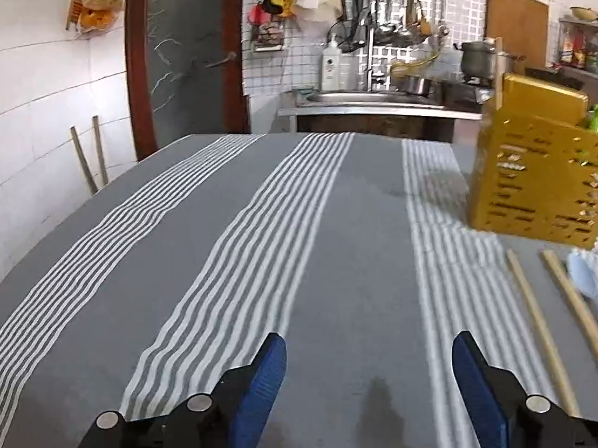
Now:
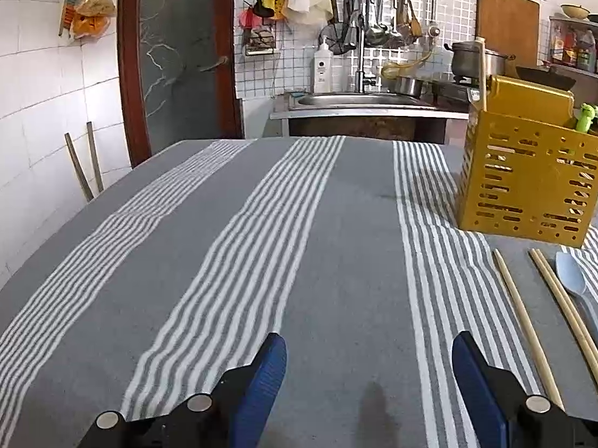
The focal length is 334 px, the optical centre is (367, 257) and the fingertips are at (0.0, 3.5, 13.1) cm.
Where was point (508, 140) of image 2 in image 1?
[521, 139]
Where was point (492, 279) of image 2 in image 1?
[504, 280]
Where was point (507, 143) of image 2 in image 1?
[520, 142]
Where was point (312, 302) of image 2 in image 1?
[319, 300]
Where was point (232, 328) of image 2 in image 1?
[237, 325]
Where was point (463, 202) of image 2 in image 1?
[475, 201]
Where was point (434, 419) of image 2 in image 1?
[442, 419]
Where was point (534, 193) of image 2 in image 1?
[546, 193]
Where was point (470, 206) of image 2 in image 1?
[482, 205]
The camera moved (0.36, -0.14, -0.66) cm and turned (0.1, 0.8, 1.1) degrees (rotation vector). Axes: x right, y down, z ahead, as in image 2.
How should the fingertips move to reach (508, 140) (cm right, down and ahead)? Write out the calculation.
Match in image 1: (521, 139)
Lens distortion: too large to triangulate
Depth ≈ 28.2 cm
Right of the camera ≈ 13.3 cm
Down from the camera ≈ -11.0 cm
Offset = (right, down, depth) - fingertips = (13.3, -11.0, 28.2) - (0.0, 3.5, 13.1) = (13.3, -14.5, 15.1) cm
Between the fingers? no
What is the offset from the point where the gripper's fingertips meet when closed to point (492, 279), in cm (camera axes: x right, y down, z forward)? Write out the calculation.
Match in image 1: (504, 280)
Lens distortion: small
Corrected for the turn = (504, 280) rotated by (-0.1, -0.8, -1.1) degrees = (499, 278)
Shift in x = 499 - 492 = 7 px, too small to triangulate
Depth ≈ 26.9 cm
Right of the camera ≈ 10.6 cm
Down from the camera ≈ 1.8 cm
Offset = (right, down, depth) - fingertips = (10.6, 1.8, 26.9) - (0.0, 3.5, 13.1) = (10.6, -1.7, 13.8) cm
Between the fingers? no
